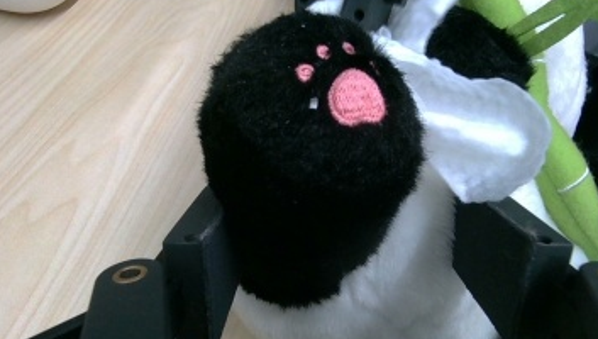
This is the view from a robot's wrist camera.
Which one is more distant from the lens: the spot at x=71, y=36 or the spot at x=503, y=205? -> The spot at x=71, y=36
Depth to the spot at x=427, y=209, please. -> 9.5 cm
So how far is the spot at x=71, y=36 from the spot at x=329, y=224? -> 25.5 cm
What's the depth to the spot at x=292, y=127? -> 7.5 cm
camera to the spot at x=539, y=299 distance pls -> 6.6 cm
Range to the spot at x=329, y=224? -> 8.3 cm
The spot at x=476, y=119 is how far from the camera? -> 8.4 cm
